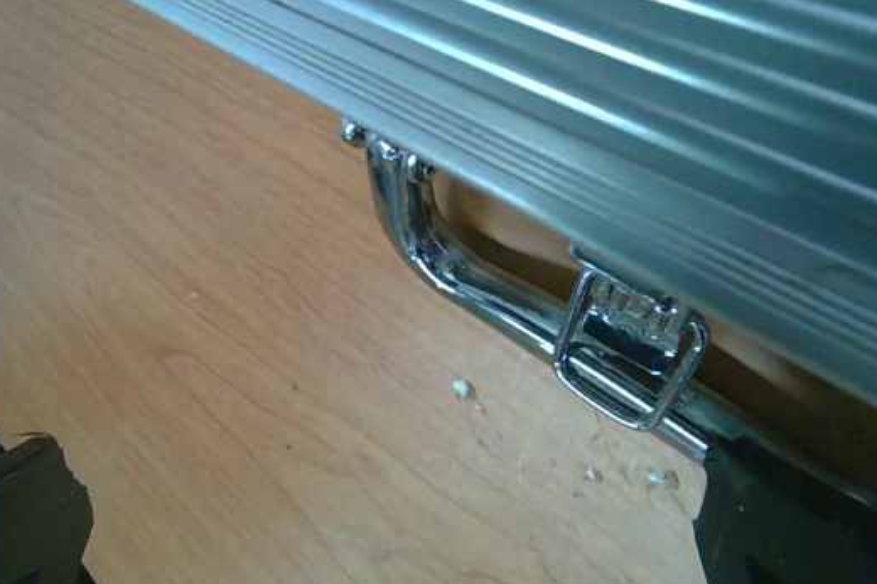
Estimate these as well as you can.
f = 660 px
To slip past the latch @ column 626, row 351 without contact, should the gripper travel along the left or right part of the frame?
left
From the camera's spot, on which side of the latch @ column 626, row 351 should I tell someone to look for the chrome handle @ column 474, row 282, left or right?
left
